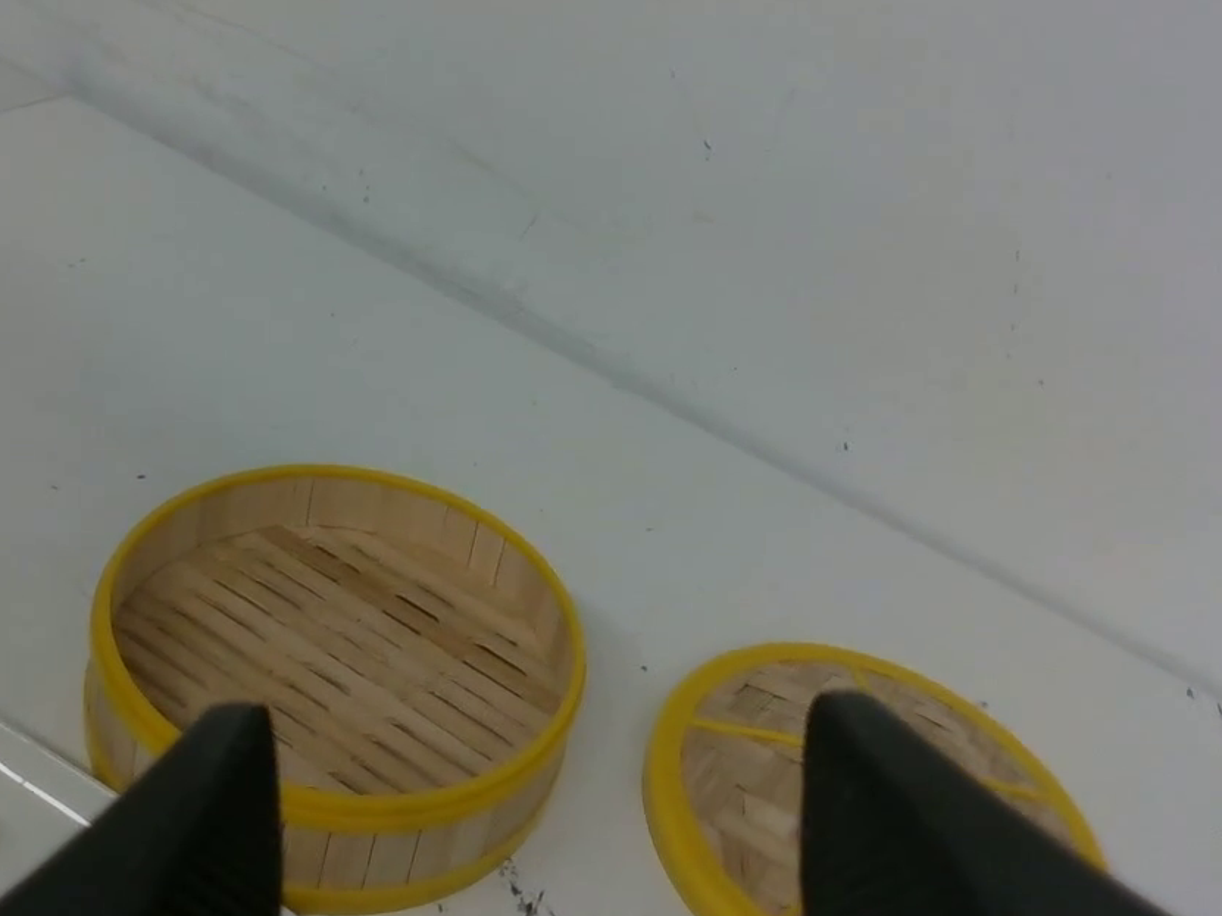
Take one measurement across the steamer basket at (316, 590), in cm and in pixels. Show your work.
True span ≈ 22.5 cm
Opposite edges: (129, 535), (539, 810)
Apparent span = √((539 − 129)² + (810 − 535)²) = 494 px
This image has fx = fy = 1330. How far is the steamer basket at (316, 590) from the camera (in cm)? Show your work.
Distance = focal length × true span ÷ apparent span = 1330 × 22.5 ÷ 494 = 60.6 cm
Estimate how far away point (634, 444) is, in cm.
87.9
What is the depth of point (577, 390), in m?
0.92
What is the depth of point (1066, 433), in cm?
77.7
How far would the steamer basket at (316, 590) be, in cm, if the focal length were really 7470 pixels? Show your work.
Distance = focal length × true span ÷ apparent span = 7470 × 22.5 ÷ 494 = 340.2 cm
